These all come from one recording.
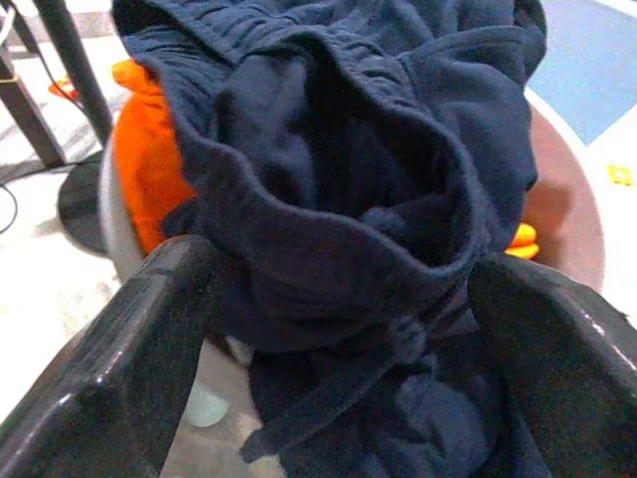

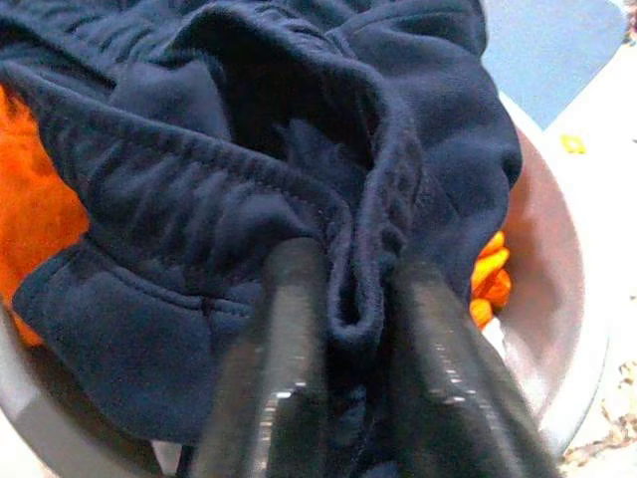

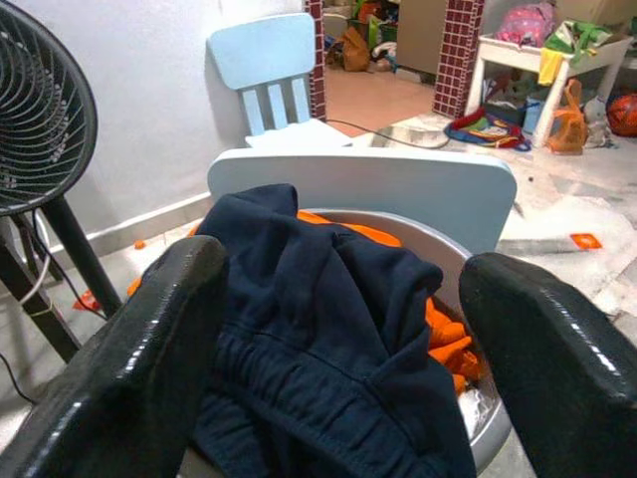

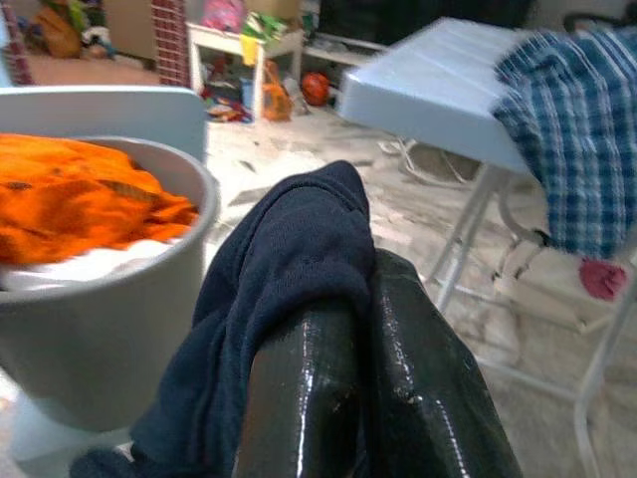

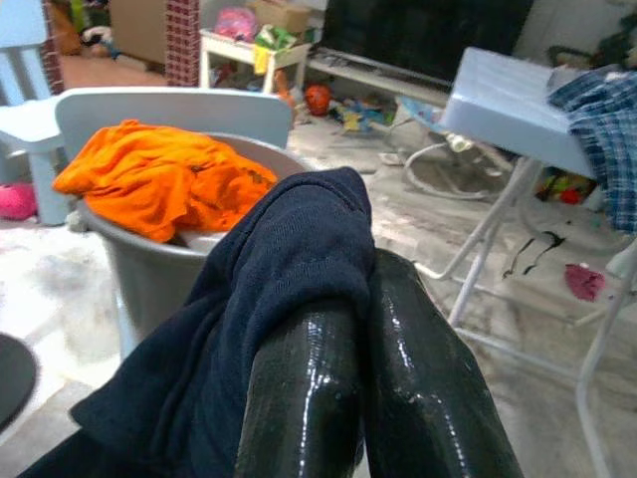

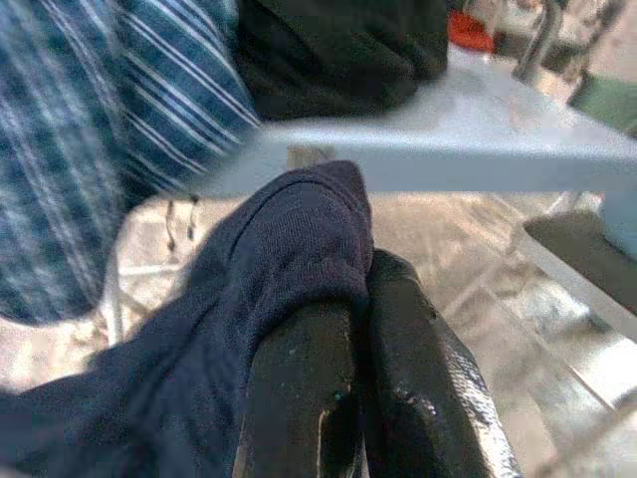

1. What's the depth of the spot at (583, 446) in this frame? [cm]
100.8
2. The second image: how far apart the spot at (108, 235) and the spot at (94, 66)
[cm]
5.1
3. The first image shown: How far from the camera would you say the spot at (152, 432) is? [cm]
6.7
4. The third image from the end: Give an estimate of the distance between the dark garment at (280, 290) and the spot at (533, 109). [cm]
35.7
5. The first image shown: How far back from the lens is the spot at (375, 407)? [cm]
14.7
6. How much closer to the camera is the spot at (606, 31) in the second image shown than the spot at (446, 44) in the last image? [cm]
14.1
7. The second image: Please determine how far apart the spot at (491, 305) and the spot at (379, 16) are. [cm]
19.5
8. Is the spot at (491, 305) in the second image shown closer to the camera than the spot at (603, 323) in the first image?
no
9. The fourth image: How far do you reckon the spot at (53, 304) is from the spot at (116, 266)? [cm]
6.2
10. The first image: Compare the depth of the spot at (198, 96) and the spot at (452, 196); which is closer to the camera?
spot at (452, 196)
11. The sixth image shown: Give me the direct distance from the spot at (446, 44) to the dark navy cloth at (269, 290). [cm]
45.4
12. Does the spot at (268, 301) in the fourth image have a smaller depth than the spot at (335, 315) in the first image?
yes
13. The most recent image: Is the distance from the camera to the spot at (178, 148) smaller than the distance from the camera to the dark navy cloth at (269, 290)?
no
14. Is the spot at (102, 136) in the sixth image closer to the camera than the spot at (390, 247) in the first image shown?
no
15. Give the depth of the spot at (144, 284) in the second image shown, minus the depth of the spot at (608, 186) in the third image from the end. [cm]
-20.3
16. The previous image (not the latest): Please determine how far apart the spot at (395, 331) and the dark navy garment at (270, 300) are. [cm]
2.1
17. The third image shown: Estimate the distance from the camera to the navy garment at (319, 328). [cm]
23.2
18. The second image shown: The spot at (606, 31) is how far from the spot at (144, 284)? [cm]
35.7
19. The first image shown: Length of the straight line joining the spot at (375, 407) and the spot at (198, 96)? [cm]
13.0
